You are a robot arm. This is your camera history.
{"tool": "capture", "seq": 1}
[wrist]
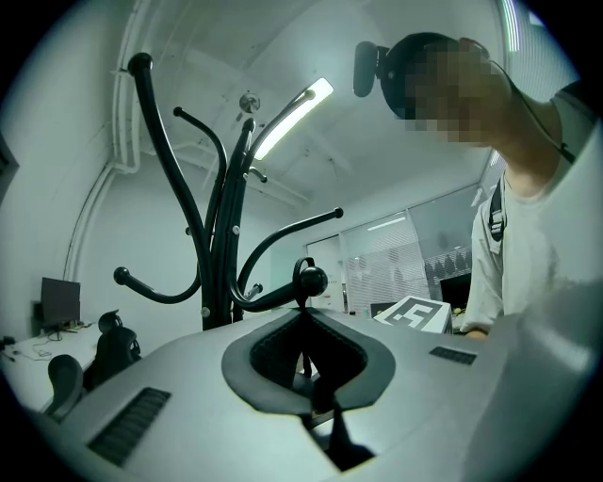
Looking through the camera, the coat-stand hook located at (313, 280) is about 0.11 m away.
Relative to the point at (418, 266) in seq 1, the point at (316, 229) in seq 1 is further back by 1.62 m.
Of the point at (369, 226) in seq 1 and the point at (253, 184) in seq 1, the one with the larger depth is the point at (253, 184) in seq 1.
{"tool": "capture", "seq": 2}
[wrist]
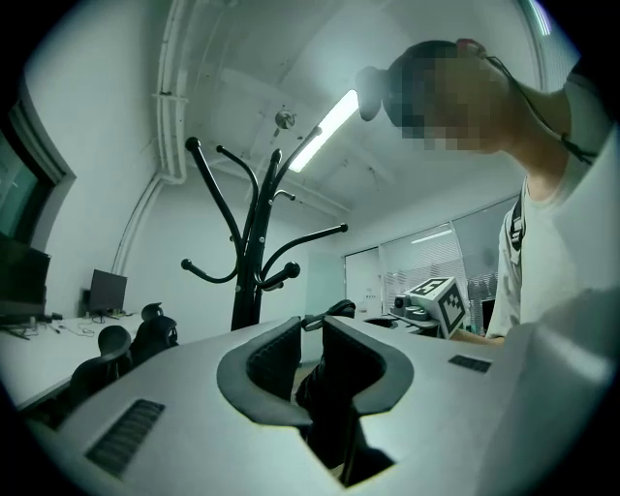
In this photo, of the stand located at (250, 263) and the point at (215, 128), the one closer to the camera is the stand located at (250, 263).
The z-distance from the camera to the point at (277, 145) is 2.27 m.
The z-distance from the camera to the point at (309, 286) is 2.98 m.
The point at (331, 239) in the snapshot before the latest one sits 3.16 m from the camera.
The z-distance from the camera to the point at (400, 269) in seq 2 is 2.32 m.
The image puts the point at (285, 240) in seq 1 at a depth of 3.39 m.
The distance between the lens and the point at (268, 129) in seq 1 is 0.23 m.
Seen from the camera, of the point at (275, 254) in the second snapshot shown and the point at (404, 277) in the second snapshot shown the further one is the point at (404, 277) in the second snapshot shown.
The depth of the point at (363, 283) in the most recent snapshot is 2.99 m.
